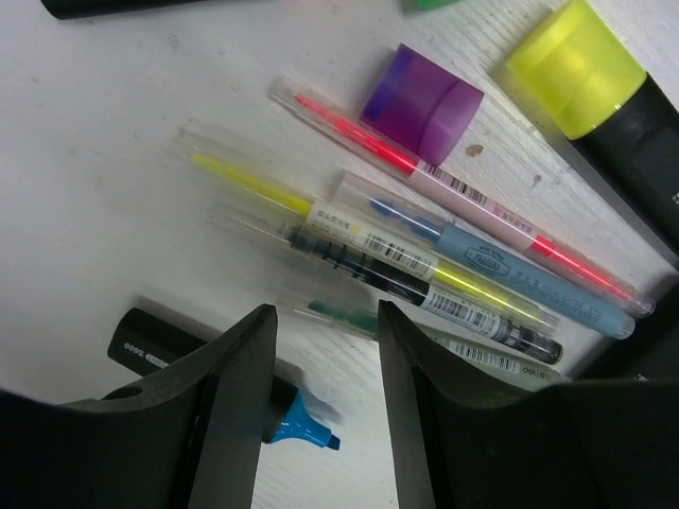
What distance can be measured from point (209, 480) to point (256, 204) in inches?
3.90

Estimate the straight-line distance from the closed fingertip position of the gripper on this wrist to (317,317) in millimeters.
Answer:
16

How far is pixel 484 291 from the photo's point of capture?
15.2 centimetres

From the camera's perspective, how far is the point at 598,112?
0.403 feet

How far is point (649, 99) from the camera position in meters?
0.122

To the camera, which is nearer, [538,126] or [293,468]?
[538,126]

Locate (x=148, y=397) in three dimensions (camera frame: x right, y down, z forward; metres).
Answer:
(-0.033, 0.023, 0.070)

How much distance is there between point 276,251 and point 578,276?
0.110 m

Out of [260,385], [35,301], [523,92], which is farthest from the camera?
[35,301]

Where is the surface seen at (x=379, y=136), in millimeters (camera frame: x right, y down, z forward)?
(13, -41, 140)

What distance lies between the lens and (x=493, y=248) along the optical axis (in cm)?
14.6

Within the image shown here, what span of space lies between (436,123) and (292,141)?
0.049m

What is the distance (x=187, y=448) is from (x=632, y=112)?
143mm

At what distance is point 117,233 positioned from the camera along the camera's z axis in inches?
6.21

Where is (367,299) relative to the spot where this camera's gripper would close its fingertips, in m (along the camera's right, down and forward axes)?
(0.015, -0.003, 0.012)

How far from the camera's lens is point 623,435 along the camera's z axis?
3.1 cm

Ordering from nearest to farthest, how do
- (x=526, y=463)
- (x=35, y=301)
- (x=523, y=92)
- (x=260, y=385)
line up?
(x=526, y=463) < (x=260, y=385) < (x=523, y=92) < (x=35, y=301)

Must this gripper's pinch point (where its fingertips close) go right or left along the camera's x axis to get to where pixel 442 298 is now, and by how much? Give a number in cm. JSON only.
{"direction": "right", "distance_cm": 4.2}

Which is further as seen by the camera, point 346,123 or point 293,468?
point 293,468

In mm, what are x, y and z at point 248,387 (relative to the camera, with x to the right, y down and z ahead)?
(-22, 31, 100)

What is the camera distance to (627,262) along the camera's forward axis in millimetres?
152

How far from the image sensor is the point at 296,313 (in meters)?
0.164

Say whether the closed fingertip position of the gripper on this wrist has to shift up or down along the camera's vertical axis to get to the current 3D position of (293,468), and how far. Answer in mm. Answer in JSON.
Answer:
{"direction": "down", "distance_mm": 76}

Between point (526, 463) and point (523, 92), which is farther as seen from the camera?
point (523, 92)

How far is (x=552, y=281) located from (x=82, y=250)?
176 mm

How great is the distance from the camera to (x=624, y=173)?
0.130 metres

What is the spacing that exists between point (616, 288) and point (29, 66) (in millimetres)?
219
